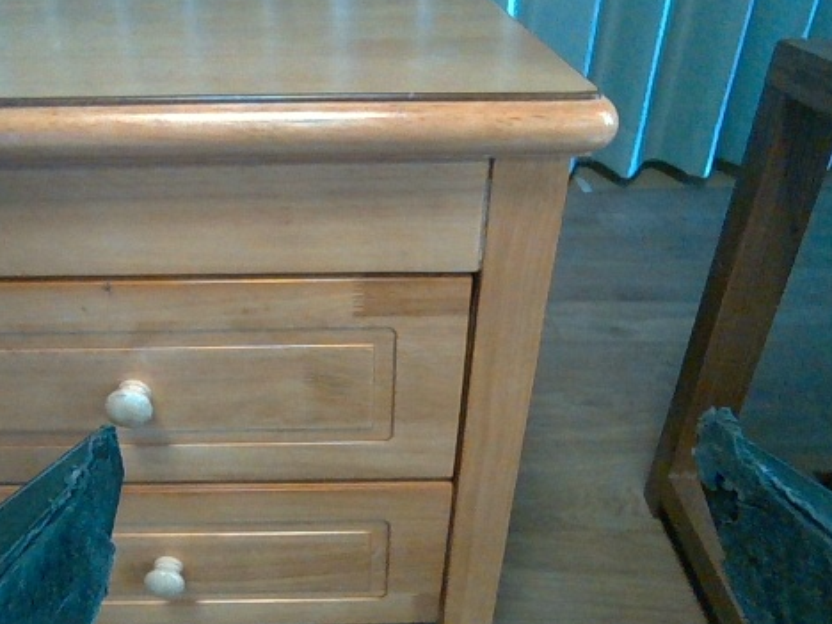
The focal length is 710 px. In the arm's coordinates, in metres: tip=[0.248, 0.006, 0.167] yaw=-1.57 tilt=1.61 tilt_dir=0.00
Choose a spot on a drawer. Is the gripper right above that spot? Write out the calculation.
Drawer: pixel (278, 379)
Where the gripper would land: below the picture
Offset right in the picture: about -0.049 m
Offset up in the picture: about 0.246 m
Picture right, in the arm's axes = (cos(yaw), sin(yaw)) = (cos(-1.57), sin(-1.57)) = (0.001, -1.000)
Picture up, in the arm's axes = (-sin(yaw), cos(yaw)) = (1.000, 0.001)
Move = offset right * picture right + offset up * picture up = -0.049 * (0.001, -1.000) + 0.246 * (1.000, 0.001) = (0.246, 0.049) m
New position = tip + move = (0.248, 0.006) + (0.246, 0.049) = (0.494, 0.055) m
Length of the move = sqrt(0.246^2 + 0.049^2) = 0.251 m
Lined up (within 0.02 m)? 0.251 >= 0.02, so no
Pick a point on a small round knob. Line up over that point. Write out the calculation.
Small round knob: pixel (128, 406)
Where the gripper would land: below the picture
Offset right in the picture: about -0.128 m
Offset up in the picture: about 0.227 m
Picture right, in the arm's axes = (cos(yaw), sin(yaw)) = (cos(-1.57), sin(-1.57)) = (0.001, -1.000)
Picture up, in the arm's axes = (-sin(yaw), cos(yaw)) = (1.000, 0.001)
Move = offset right * picture right + offset up * picture up = -0.128 * (0.001, -1.000) + 0.227 * (1.000, 0.001) = (0.227, 0.128) m
New position = tip + move = (0.248, 0.006) + (0.227, 0.128) = (0.475, 0.134) m
Length of the move = sqrt(0.227^2 + 0.128^2) = 0.261 m
Already lined up (within 0.02 m)? 0.261 >= 0.02, so no
